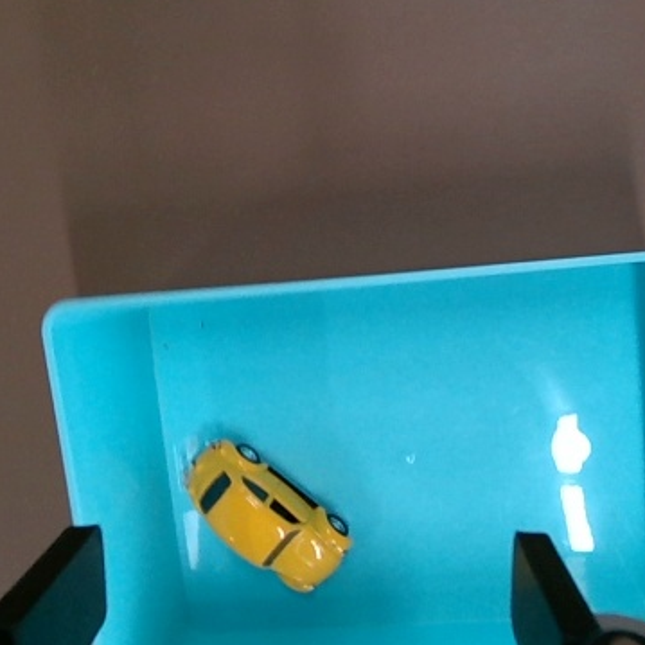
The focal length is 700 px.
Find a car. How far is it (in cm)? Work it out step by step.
Position in the image: (266, 512)
Edges: (194, 462), (332, 572)
Size in the image = √((332 − 194)² + (572 − 462)²) = 176 px
Real size ≈ 10.3 cm
Depth = focal length × real size ÷ size in the image = 700 × 10.3 ÷ 176 = 41.0 cm
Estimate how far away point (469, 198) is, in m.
0.402
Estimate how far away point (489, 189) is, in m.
0.400
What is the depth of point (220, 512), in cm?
39.6
